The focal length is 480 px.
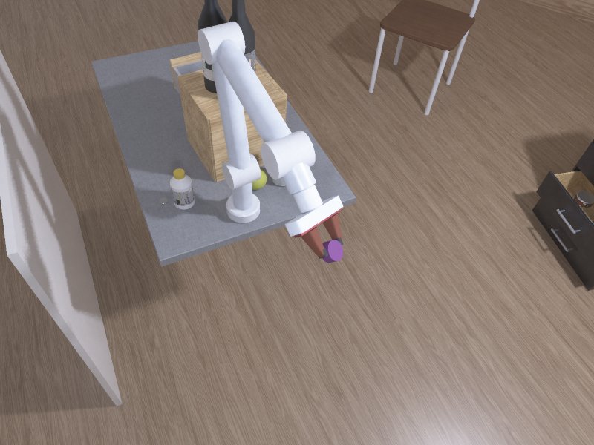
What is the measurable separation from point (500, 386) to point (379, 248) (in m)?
0.769

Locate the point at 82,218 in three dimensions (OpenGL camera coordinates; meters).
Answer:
(-1.028, 0.020, -2.312)

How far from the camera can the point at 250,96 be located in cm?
95.0

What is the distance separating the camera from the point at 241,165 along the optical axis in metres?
1.224

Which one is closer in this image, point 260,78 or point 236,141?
point 236,141

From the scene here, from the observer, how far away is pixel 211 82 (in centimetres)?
131.8

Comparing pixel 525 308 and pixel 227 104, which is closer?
pixel 227 104

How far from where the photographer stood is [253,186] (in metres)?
1.412

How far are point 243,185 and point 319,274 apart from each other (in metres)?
0.998

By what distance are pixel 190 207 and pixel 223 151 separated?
0.187 metres

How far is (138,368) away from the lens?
6.125 feet

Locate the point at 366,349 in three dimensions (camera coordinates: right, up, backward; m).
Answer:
(0.282, -0.518, -1.965)

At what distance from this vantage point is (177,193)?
1.333 metres

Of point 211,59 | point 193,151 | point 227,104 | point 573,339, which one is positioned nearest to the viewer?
point 211,59

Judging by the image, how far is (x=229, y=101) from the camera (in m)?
1.107

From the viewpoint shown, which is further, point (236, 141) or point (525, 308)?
point (525, 308)

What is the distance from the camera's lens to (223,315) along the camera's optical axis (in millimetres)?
2028

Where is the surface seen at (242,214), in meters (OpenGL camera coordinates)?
(-0.151, 0.022, -1.339)

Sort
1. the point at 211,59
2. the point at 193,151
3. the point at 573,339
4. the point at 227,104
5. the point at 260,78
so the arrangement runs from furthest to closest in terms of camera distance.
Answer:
1. the point at 573,339
2. the point at 193,151
3. the point at 260,78
4. the point at 227,104
5. the point at 211,59

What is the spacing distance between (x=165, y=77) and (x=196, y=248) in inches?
31.31

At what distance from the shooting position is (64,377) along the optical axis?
1831 millimetres

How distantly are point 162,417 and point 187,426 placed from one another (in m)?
0.099

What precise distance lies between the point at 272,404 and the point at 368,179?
1278mm
